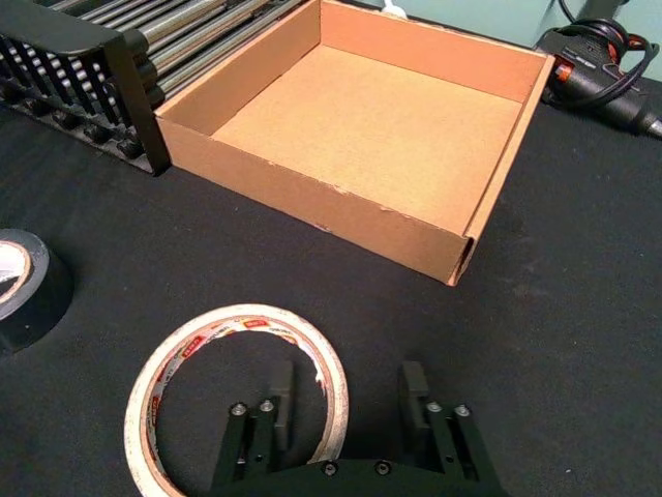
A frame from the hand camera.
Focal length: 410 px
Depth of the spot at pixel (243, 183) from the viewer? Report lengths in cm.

24.7 centimetres

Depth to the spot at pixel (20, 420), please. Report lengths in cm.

17.3 centimetres

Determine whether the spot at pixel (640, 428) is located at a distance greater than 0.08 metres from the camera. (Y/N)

Y

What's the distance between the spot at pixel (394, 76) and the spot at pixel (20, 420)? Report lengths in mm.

336 millimetres

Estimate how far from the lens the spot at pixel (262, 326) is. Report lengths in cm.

19.9 centimetres

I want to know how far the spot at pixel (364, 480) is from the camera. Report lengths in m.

0.115 metres

